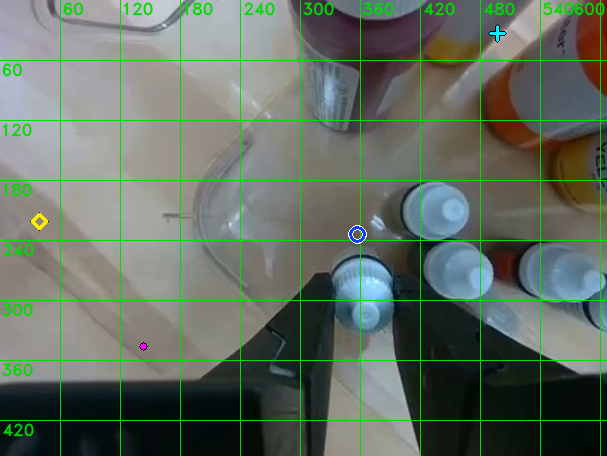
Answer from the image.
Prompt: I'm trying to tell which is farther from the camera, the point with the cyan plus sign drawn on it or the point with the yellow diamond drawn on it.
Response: point with the yellow diamond drawn on it

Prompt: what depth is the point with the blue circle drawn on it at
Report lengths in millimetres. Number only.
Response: 160

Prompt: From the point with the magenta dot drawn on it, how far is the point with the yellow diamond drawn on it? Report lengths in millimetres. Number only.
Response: 64

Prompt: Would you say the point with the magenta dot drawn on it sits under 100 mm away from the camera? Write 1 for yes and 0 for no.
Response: 0

